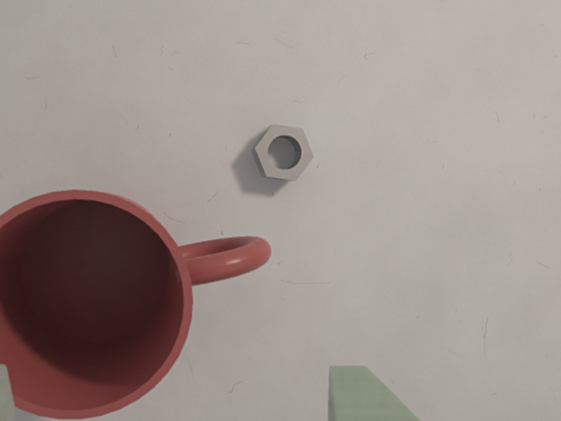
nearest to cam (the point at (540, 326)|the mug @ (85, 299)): The mug @ (85, 299).
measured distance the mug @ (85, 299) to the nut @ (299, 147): 13 cm.
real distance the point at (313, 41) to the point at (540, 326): 20 cm.
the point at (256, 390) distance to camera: 34 cm.
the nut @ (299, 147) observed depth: 33 cm.
